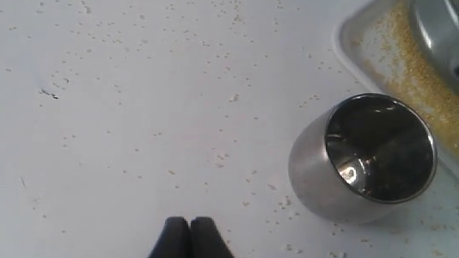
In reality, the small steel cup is 3.7 inches wide.
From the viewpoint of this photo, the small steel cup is 12.2 inches away.
